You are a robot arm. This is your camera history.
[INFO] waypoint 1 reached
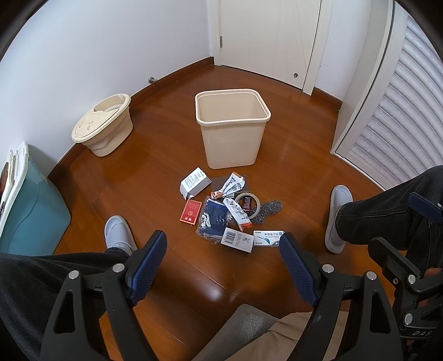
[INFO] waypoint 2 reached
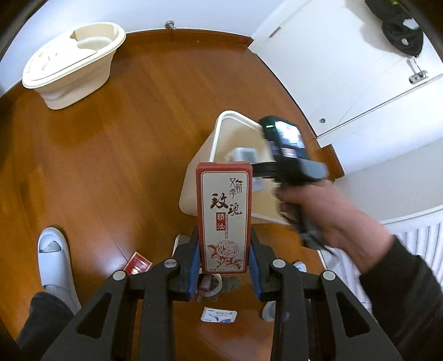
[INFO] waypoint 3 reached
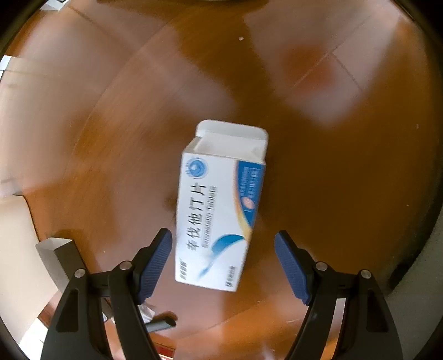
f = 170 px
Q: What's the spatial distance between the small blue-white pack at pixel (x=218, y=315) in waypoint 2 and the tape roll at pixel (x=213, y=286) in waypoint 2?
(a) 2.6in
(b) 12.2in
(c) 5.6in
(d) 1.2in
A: c
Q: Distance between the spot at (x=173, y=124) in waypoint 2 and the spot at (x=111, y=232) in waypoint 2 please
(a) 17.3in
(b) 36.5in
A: a
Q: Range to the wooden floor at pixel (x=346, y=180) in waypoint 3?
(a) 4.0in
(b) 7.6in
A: a
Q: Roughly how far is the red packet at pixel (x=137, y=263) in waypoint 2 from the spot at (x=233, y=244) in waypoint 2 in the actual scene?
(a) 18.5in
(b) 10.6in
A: a
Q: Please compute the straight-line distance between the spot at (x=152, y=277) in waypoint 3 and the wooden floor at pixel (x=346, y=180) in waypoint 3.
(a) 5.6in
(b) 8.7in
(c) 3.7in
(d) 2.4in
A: a
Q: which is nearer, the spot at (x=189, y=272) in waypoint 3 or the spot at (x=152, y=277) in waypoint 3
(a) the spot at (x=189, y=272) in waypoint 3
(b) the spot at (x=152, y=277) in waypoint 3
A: b
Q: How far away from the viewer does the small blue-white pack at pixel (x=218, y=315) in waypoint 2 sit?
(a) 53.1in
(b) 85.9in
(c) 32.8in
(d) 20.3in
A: d
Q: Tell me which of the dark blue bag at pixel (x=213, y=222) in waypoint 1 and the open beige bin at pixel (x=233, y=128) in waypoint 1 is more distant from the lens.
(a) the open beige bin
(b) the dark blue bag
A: b
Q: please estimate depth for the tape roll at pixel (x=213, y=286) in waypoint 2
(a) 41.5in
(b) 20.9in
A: b
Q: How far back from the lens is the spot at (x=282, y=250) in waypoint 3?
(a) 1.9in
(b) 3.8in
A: b
